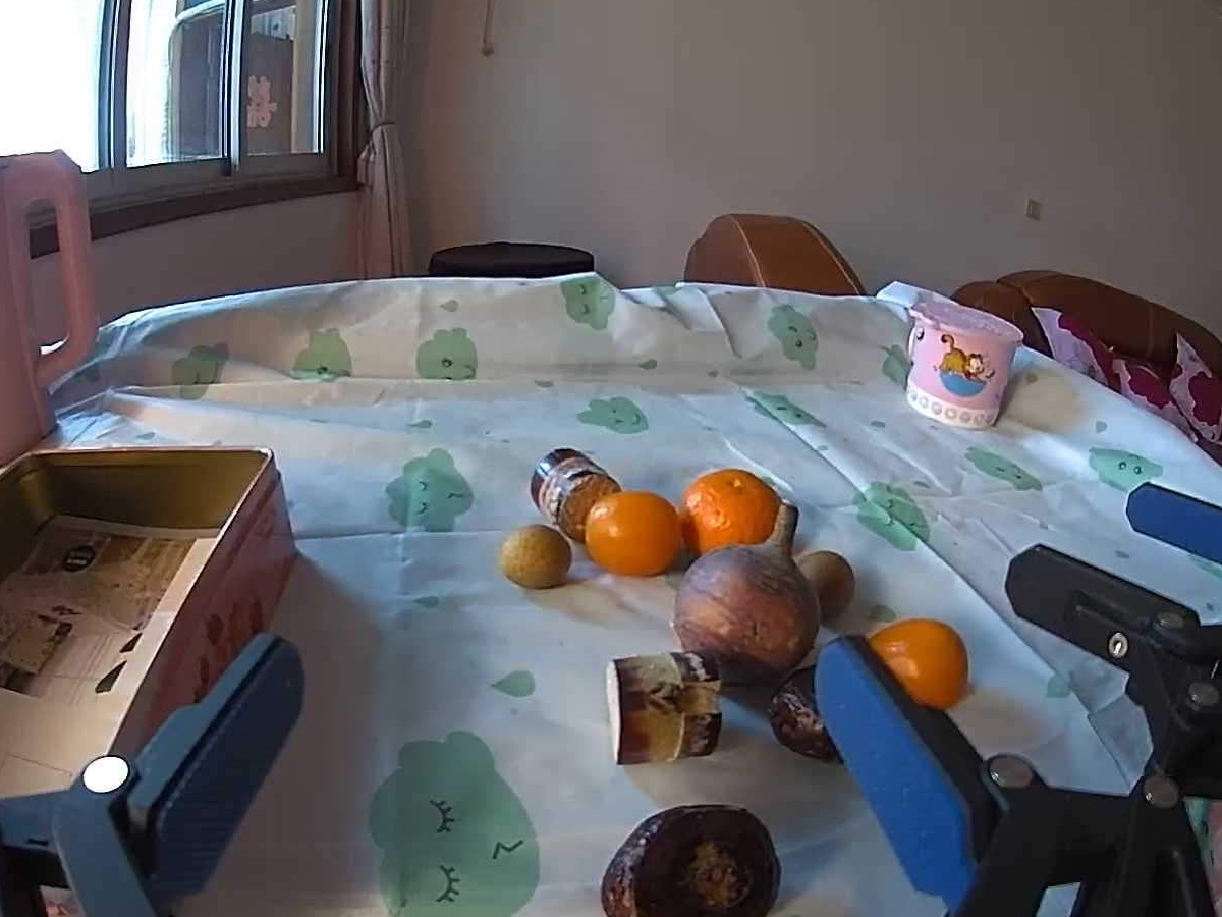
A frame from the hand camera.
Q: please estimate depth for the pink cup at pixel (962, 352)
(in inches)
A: Depth: 15.9 inches.
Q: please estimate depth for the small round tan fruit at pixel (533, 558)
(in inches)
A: Depth: 9.3 inches.
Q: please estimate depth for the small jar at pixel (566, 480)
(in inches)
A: Depth: 10.4 inches.
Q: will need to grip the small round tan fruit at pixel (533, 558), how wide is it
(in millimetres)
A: Just about 28 millimetres.
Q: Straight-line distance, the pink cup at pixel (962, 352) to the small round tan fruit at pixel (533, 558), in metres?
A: 0.383 metres or so.
